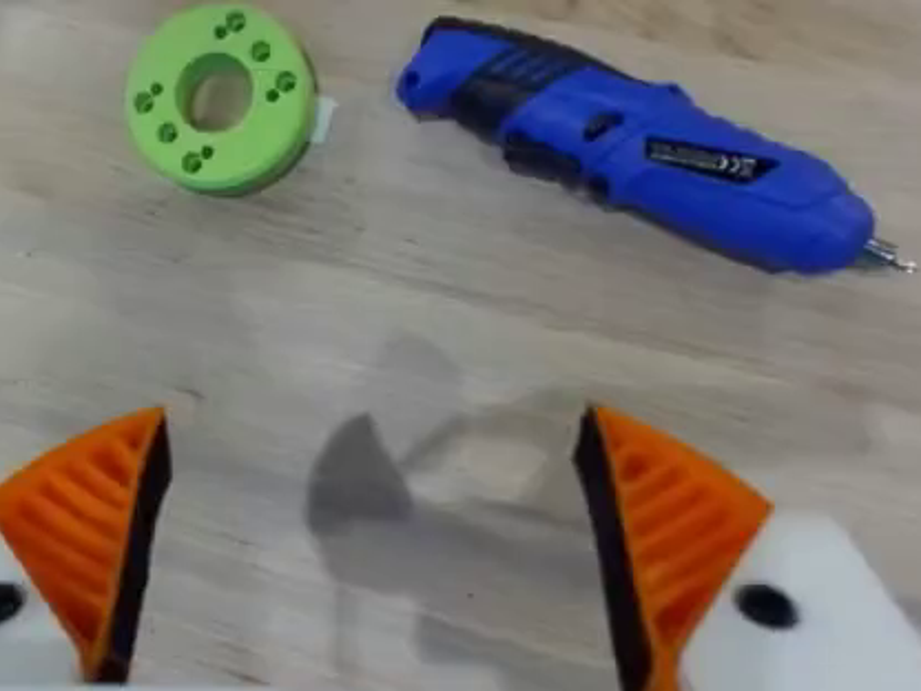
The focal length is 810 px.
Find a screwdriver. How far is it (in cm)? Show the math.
Position in the image: (638, 142)
Edge pixels: (414, 53), (895, 251)
Apparent size = sqrt((895 - 414)**2 + (251 - 53)**2) = 520 px
Actual size ~ 22.5 cm
Depth = focal length * actual size / apparent size = 810 * 22.5 / 520 = 35.0 cm
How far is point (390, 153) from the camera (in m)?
0.387
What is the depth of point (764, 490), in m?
0.361
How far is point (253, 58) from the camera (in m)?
0.380
